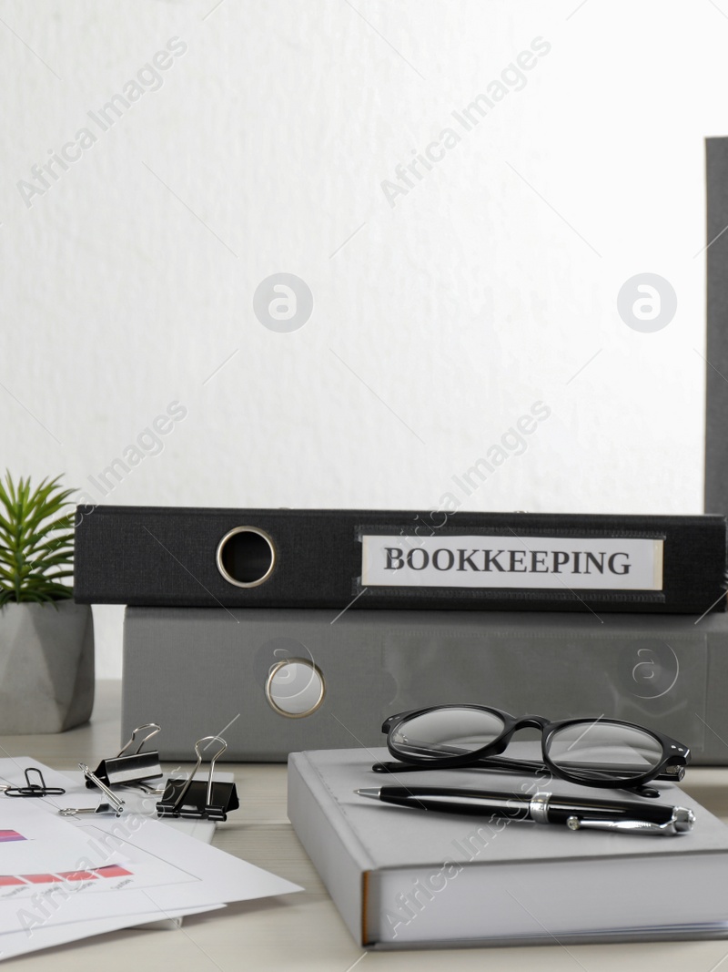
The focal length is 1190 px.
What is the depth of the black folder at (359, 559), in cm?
65.8
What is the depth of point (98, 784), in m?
0.554
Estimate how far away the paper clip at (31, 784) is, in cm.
57.8
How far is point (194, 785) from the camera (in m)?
0.563
